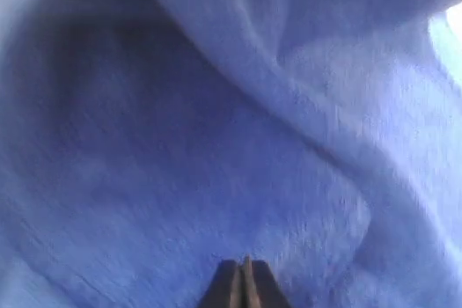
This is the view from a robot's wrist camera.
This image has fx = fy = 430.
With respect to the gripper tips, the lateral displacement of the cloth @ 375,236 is 5.2 cm to the right.
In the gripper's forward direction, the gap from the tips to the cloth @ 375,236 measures 4.8 cm.
